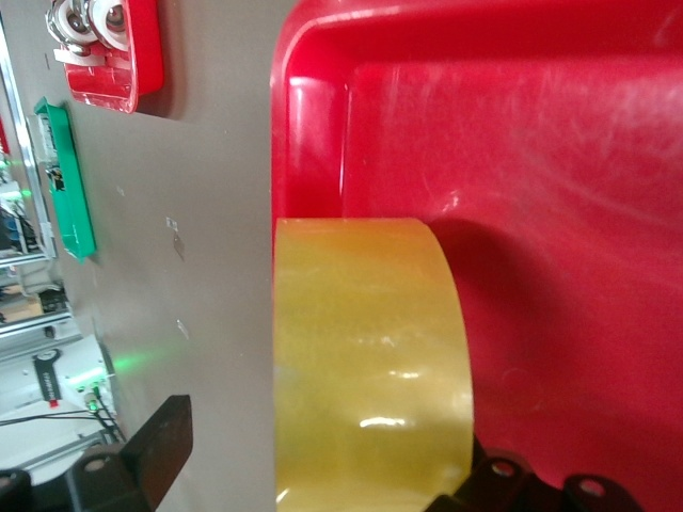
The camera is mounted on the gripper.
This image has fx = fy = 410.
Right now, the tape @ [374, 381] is seven centimetres from the gripper tips.
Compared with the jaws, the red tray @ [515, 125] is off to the right.
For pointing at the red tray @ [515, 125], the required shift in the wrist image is up.
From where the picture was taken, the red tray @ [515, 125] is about fourteen centimetres away.
